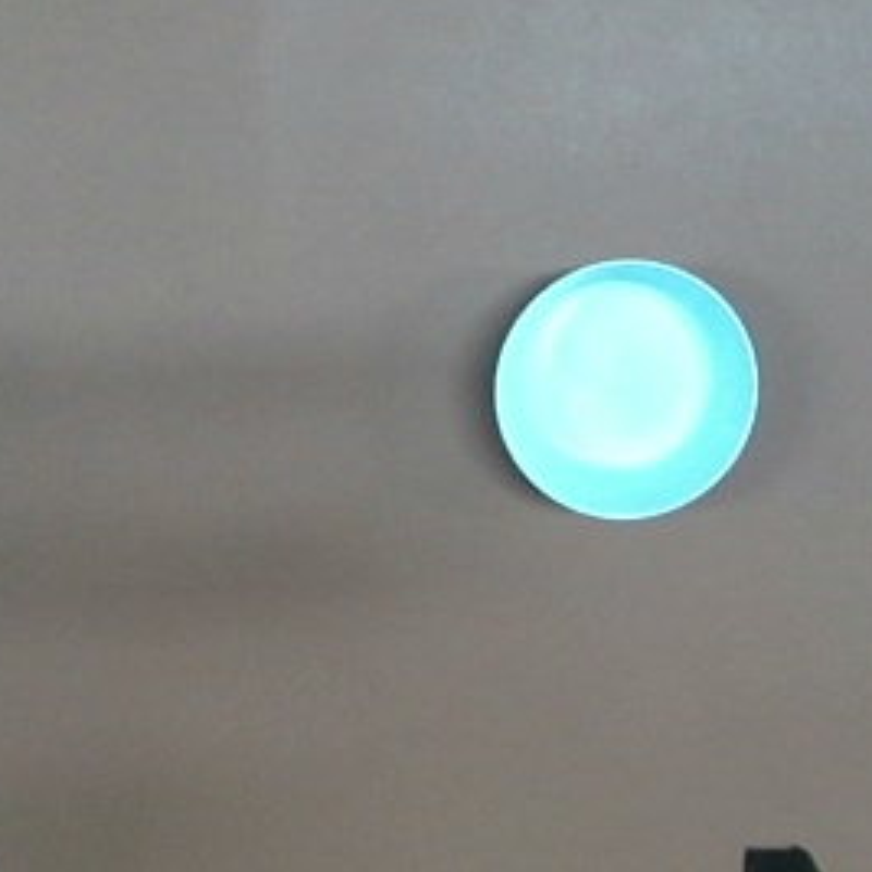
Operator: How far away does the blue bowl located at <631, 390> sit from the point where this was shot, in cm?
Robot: 60.7
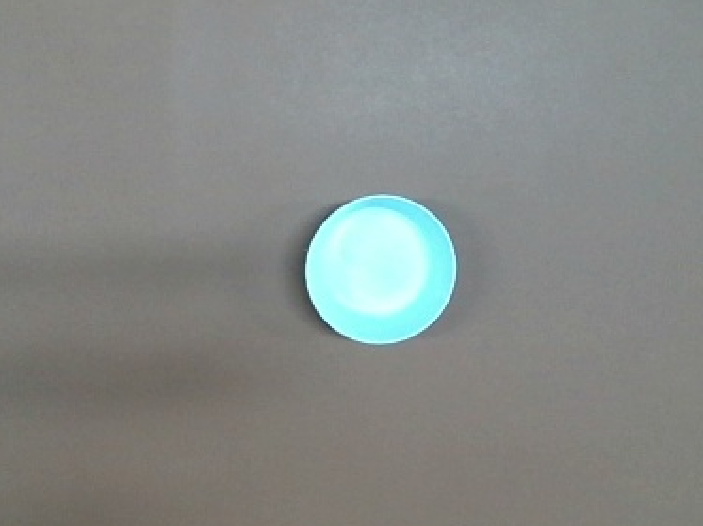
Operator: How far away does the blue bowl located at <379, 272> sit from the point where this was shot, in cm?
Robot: 61.3
